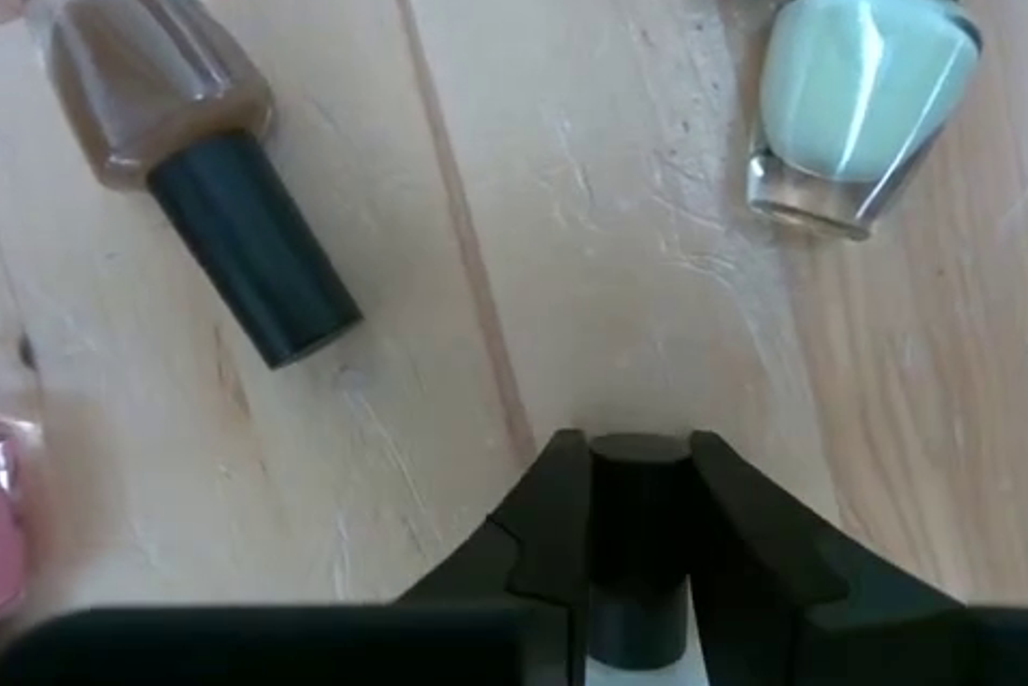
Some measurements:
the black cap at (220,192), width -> roughly 1.5cm
